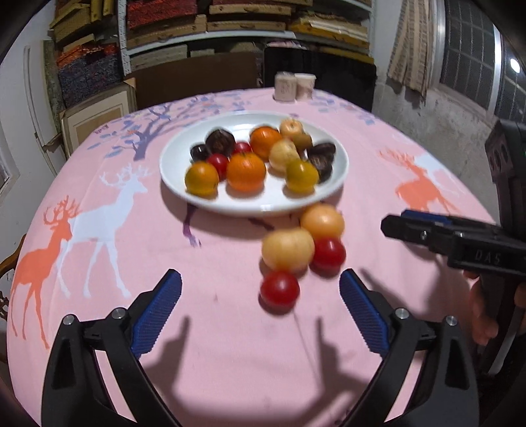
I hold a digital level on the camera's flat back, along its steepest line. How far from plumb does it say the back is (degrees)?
47°
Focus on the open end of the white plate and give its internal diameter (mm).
245 millimeters
